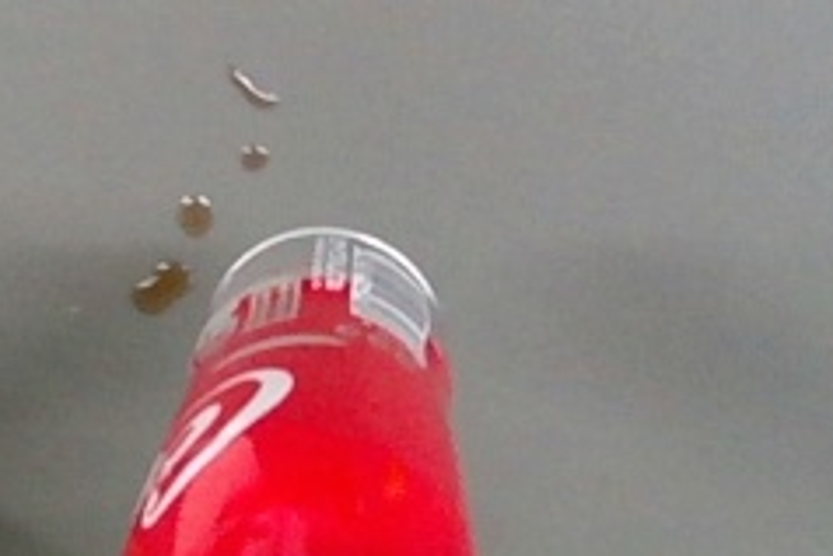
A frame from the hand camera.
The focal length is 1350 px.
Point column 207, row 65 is 0 mm above the work surface.
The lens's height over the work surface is 427 mm.
